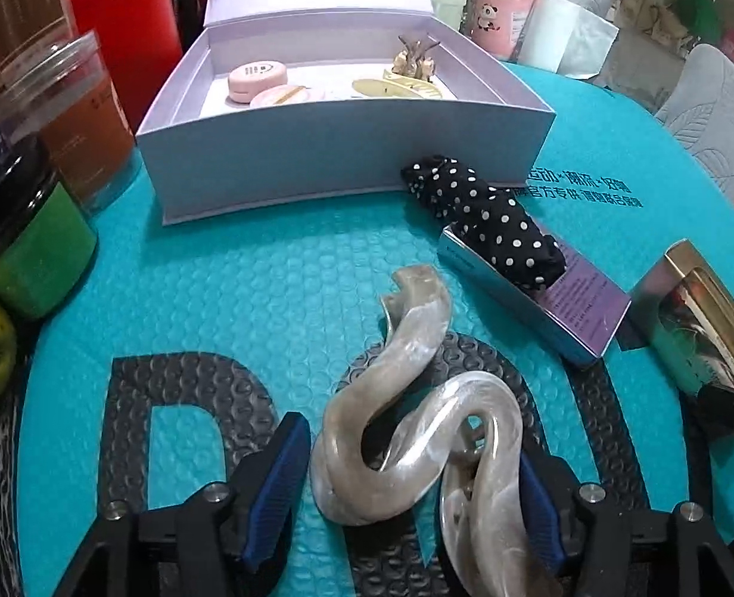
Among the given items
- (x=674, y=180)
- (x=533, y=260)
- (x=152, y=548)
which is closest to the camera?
(x=152, y=548)

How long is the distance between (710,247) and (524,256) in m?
0.255

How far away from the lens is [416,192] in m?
0.179

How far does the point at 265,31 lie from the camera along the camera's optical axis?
0.887 ft

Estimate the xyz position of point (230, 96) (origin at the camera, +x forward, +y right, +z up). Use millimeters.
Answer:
(253, -115, 166)

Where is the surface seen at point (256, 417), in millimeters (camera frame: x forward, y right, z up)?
(124, -41, -42)

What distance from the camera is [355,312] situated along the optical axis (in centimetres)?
15.2

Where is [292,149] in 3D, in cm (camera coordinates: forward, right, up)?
(16.4, -3.7, 7.2)

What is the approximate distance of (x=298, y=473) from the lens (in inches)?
3.90

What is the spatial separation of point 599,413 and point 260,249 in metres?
0.173

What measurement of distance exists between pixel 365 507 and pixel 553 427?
91 mm

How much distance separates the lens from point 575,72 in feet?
1.281

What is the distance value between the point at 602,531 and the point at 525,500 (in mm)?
26

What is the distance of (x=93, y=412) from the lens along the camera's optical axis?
118 millimetres

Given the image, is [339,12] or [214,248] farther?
[339,12]

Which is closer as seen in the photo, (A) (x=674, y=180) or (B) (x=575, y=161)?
(B) (x=575, y=161)

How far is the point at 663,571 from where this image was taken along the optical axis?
4.1 centimetres

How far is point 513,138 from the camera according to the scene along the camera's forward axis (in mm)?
181

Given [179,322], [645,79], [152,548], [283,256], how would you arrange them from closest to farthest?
[152,548], [179,322], [283,256], [645,79]

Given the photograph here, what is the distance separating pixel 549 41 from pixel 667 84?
1.965 meters

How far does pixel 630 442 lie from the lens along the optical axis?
4.77 inches

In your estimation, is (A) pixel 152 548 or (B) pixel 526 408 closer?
(A) pixel 152 548

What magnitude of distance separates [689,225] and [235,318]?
35.4 cm
